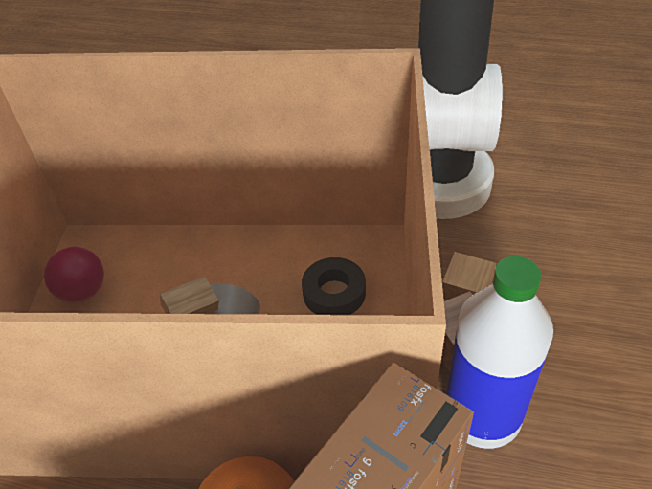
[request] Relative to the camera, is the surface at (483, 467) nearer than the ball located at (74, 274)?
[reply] Yes
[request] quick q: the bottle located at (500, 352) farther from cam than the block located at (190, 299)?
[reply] No
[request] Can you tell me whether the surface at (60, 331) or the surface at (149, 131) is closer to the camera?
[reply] The surface at (60, 331) is nearer.
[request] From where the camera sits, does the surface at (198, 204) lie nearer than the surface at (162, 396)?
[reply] No
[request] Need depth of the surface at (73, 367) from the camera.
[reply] Its depth is about 42.1 centimetres.
